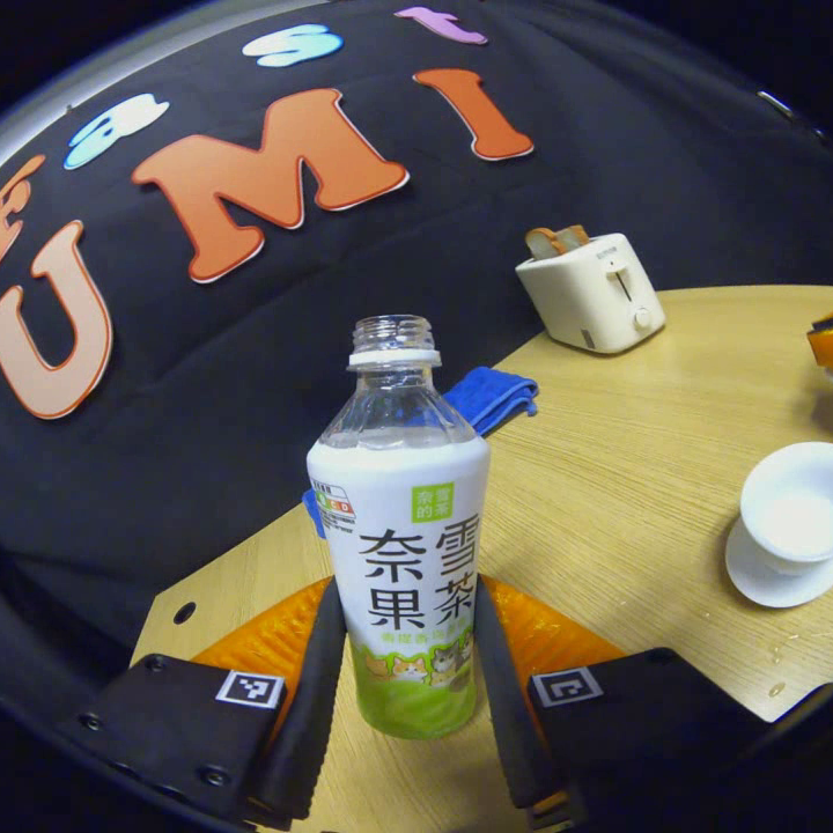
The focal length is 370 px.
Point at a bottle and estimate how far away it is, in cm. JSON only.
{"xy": [400, 455], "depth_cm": 10.0}
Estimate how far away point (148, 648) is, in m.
0.359
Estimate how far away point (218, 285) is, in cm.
42.8
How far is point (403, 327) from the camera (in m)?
0.116
